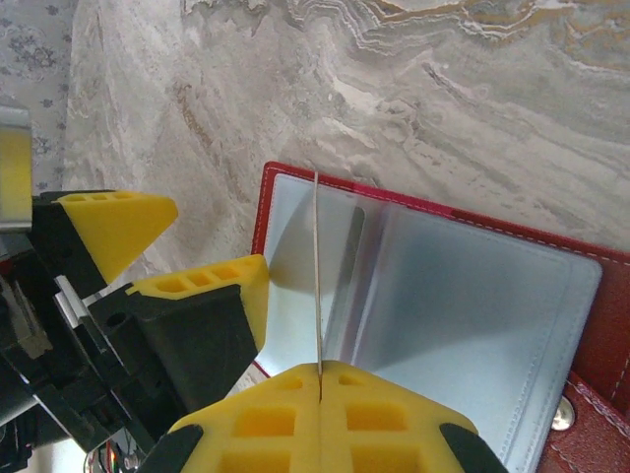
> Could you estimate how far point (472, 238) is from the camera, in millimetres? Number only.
124
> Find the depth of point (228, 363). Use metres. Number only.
0.15
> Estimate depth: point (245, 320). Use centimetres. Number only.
15
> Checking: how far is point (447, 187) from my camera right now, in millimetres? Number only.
130
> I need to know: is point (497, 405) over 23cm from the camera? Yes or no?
No.
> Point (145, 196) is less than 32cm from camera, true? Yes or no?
Yes.
